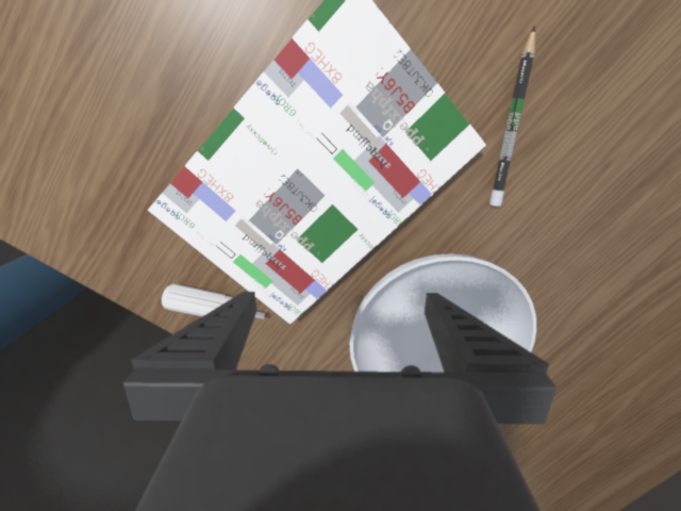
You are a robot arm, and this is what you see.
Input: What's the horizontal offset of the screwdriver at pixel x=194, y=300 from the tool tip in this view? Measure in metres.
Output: left: 0.141 metres
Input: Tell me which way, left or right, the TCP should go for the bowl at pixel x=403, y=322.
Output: right
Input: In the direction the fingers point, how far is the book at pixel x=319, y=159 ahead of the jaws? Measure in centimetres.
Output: 18.1 centimetres
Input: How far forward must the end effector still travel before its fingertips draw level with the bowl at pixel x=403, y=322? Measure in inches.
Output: 8.1 inches
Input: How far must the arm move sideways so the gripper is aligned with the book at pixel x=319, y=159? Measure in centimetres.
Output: left: 1.8 centimetres
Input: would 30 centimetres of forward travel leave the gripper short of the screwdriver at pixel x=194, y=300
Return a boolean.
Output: false
